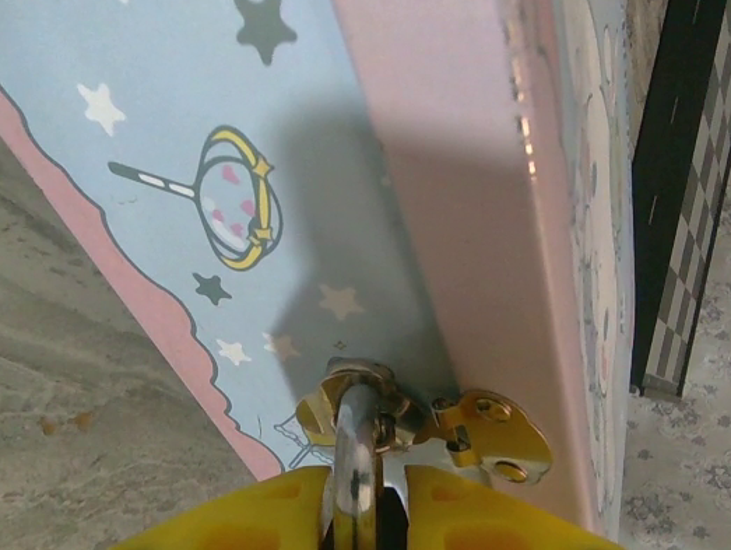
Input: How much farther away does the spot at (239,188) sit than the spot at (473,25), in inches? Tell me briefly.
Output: Approximately 0.9 in.
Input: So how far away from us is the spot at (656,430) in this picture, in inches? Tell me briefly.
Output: Looks like 23.5 in.
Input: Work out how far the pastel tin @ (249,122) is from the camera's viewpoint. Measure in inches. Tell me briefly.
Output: Looks like 2.5 in.
